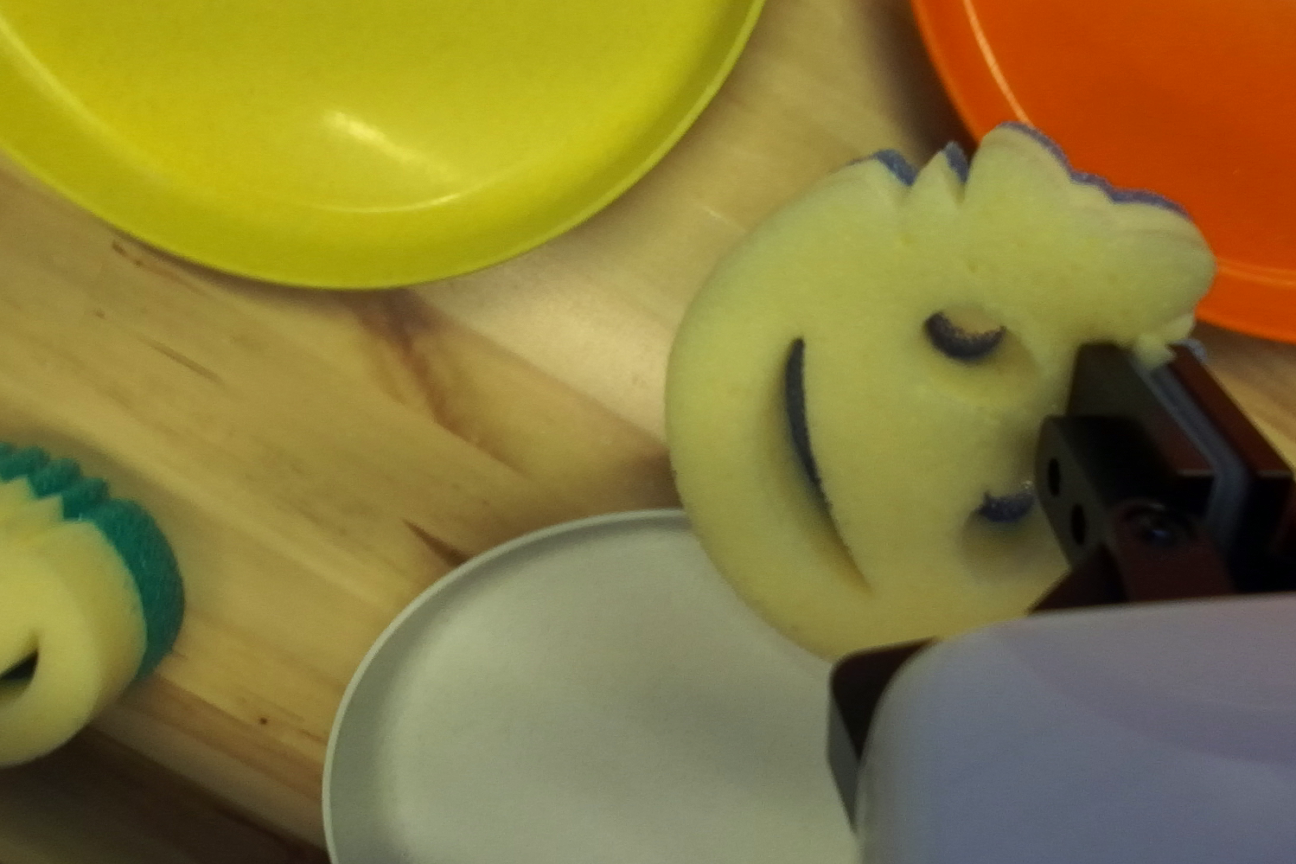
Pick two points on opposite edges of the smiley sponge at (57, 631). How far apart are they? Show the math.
True span ≈ 8.8 cm
Edge pixels: (57, 460), (57, 745)
Span in pixels = 745 − 460 = 285 px
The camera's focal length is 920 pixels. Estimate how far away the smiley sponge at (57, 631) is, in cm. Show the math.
Depth = focal length × true span ÷ span in pixels = 920 × 8.8 ÷ 285 = 28.4 cm
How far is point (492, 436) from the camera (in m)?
0.28
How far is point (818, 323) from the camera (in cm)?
15.7
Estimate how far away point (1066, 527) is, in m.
0.14
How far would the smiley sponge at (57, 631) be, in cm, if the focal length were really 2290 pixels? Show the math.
Depth = focal length × true span ÷ span in pixels = 2290 × 8.8 ÷ 285 = 70.7 cm
